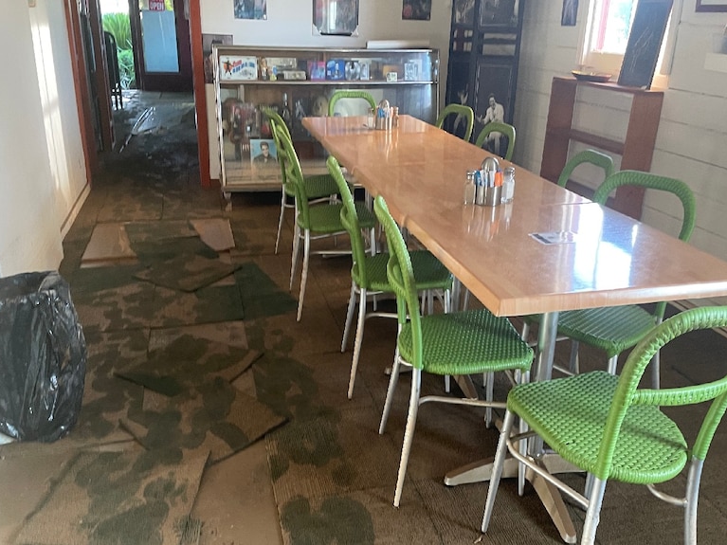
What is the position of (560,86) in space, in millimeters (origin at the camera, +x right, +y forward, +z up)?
(1235, 4024, 1164)

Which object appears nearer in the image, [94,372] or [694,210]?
[694,210]

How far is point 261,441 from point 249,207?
293 centimetres

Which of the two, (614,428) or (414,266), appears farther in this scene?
(414,266)

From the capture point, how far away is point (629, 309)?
2191 mm

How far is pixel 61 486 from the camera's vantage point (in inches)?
79.6

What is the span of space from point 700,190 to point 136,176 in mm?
4481

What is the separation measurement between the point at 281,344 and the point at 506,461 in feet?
3.91

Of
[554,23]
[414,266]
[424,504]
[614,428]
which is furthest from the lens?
[554,23]

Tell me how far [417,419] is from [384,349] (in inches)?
20.3

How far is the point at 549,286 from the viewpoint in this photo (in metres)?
1.51

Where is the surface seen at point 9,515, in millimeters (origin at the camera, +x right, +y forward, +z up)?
(-1063, 1904, -727)

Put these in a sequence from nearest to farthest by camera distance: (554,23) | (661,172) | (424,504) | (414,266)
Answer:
(424,504) < (414,266) < (661,172) < (554,23)

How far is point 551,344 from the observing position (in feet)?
6.13

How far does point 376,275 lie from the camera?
238 centimetres

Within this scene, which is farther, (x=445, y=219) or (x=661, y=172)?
(x=661, y=172)

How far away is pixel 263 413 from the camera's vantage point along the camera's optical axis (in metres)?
2.39

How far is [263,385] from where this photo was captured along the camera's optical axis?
8.43 ft

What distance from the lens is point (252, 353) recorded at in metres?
2.80

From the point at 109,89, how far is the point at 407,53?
3.51 meters

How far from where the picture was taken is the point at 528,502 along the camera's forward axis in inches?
78.7

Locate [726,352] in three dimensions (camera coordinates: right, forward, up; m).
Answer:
(1.64, 2.92, -0.36)

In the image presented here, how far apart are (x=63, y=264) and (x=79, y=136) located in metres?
1.76
